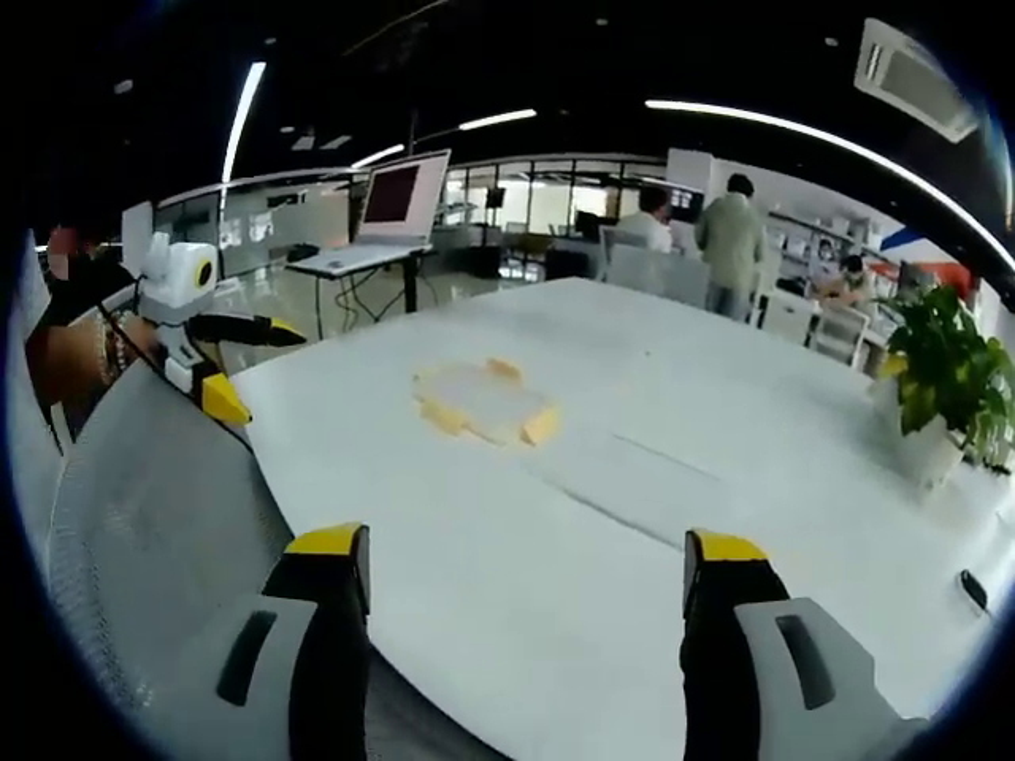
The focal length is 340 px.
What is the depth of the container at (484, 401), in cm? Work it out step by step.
Physical span ≈ 17.0 cm
Opposite edges: (419, 402), (554, 402)
Span in the image = 554 - 419 = 135 px
Distance = focal length × physical span / span in the image = 340 × 17.0 / 135 = 42.8 cm
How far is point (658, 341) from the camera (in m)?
0.667
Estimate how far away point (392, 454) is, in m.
0.319
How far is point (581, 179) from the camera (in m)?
4.429
